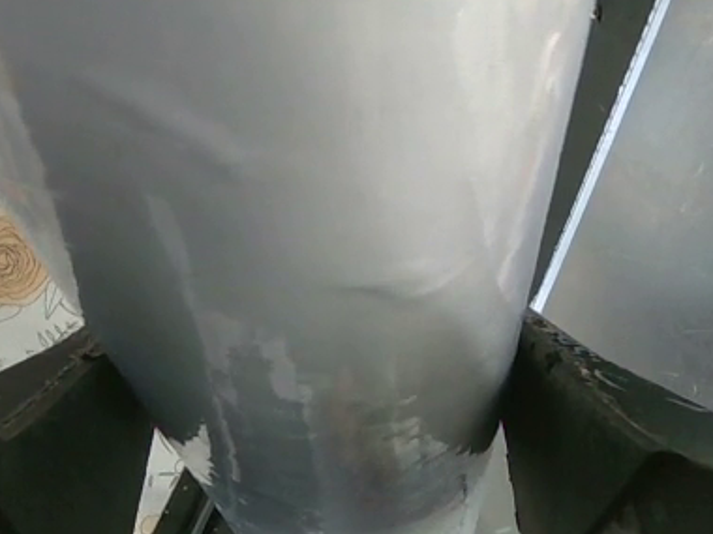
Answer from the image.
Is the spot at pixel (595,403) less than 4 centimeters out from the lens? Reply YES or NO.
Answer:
NO.
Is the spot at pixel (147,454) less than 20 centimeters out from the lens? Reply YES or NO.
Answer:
YES.
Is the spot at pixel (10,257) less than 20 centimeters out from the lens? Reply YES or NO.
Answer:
NO.
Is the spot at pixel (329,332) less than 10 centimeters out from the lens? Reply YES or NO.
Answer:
YES.
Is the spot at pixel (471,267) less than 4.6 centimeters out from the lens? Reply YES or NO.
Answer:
NO.
